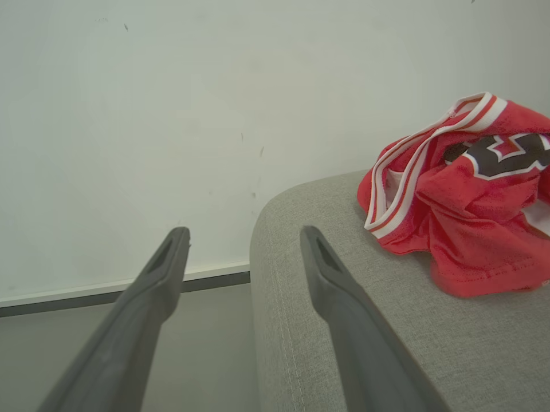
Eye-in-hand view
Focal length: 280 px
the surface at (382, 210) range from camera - 27.3 cm
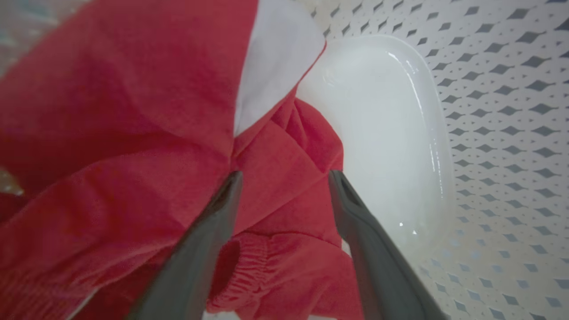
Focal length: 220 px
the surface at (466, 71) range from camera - 12.7 cm
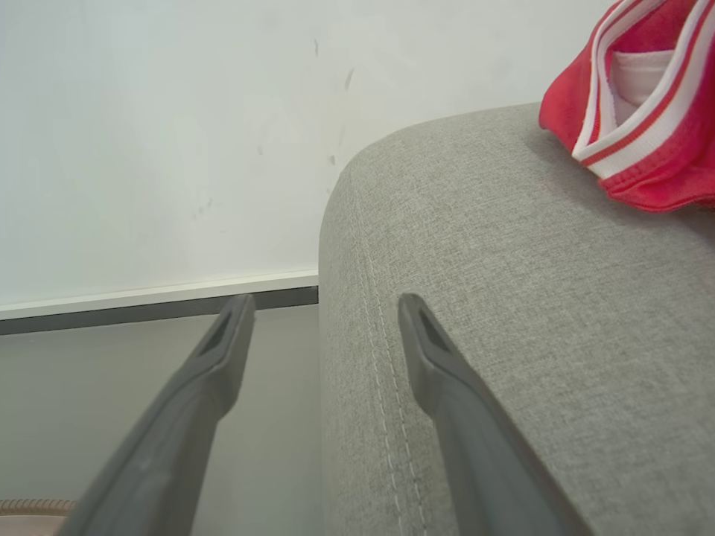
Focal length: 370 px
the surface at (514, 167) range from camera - 20.8 cm
